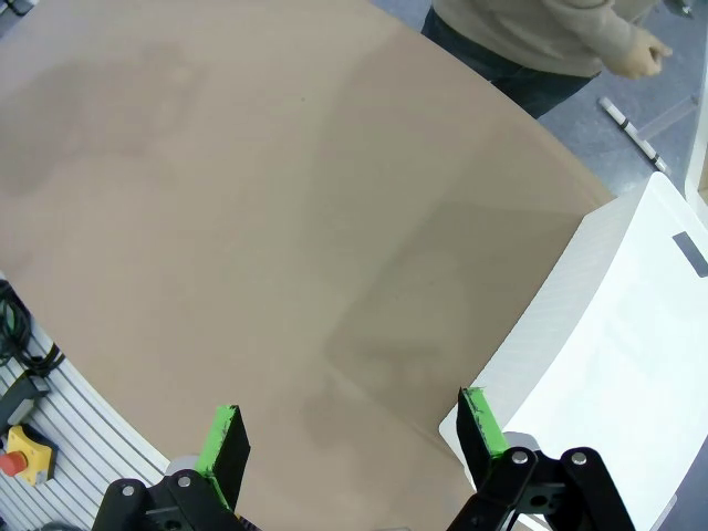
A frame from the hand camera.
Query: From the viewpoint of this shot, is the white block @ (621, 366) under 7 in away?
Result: no
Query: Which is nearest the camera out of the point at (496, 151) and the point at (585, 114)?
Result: the point at (496, 151)
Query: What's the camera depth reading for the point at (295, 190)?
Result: 17 in
